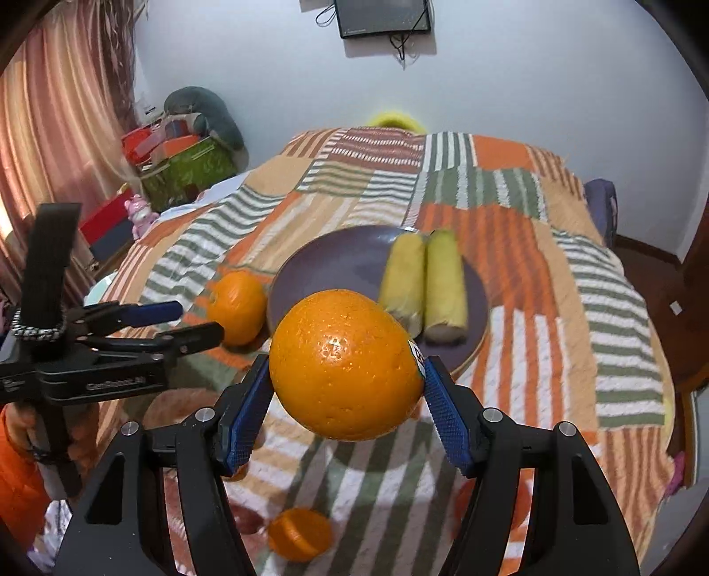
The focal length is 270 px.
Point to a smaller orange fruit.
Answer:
(301,534)

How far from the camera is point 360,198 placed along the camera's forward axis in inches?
16.03

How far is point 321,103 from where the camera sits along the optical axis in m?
1.135

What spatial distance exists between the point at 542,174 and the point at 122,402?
2.207ft

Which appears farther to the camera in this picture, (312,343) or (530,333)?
(530,333)

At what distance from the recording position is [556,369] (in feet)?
0.564

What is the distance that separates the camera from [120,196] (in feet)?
2.401

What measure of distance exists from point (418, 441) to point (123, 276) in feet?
1.460

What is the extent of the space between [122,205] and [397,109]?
1259 millimetres

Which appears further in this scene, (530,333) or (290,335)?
(530,333)

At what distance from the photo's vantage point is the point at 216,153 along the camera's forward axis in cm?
135.0

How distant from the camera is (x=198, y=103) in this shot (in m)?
1.094

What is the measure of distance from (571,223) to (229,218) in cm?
53.1

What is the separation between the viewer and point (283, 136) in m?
1.327

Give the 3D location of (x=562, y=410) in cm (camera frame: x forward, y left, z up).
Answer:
(14.9, -16.9, -9.1)

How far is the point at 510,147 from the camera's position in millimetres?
418

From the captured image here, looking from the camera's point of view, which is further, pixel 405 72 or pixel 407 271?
pixel 405 72

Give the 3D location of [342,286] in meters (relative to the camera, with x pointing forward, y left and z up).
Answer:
(0.264, 0.004, 0.007)
